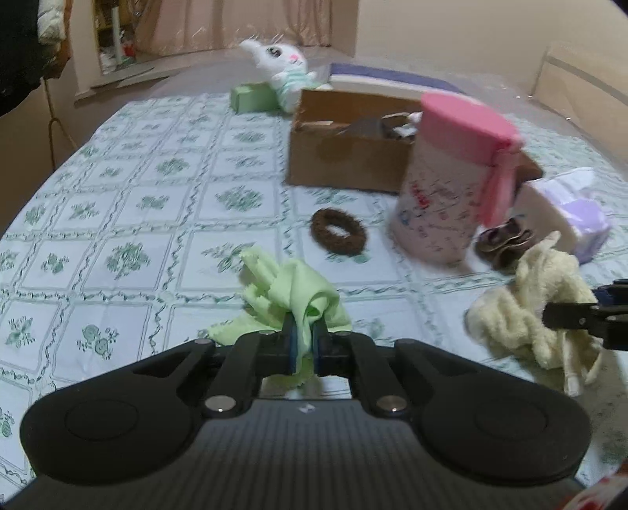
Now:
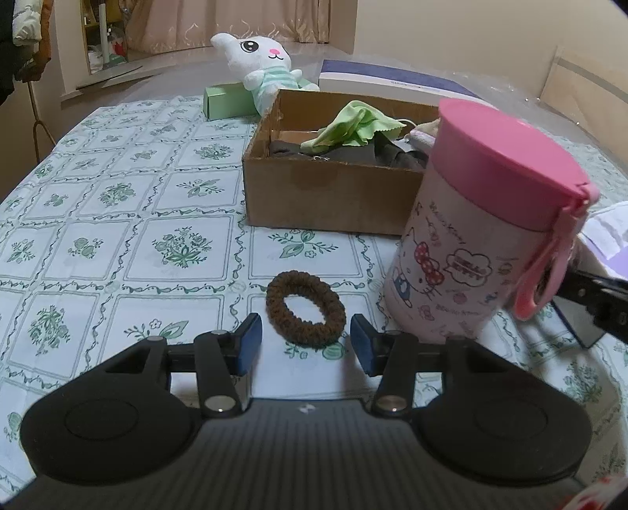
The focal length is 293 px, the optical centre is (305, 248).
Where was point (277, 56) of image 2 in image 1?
[297, 60]
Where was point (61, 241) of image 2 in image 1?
[126, 200]
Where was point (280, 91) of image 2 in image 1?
[302, 90]
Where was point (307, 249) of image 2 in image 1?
[335, 199]
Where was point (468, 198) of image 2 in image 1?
[440, 147]
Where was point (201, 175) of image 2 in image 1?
[243, 152]
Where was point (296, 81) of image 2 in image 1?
[312, 81]
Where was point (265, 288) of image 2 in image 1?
[308, 221]
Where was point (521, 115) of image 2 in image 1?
[509, 110]
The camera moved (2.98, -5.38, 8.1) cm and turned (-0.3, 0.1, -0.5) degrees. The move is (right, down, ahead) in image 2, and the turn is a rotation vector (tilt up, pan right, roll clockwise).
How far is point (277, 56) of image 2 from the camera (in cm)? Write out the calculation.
Match in image 1: (297, 60)
Lens distortion: too large to triangulate
Estimated depth ≈ 38.2 cm
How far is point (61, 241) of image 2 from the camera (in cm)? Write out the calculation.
Match in image 1: (126, 200)
Lens distortion: too large to triangulate
Estimated depth ≈ 21.4 cm
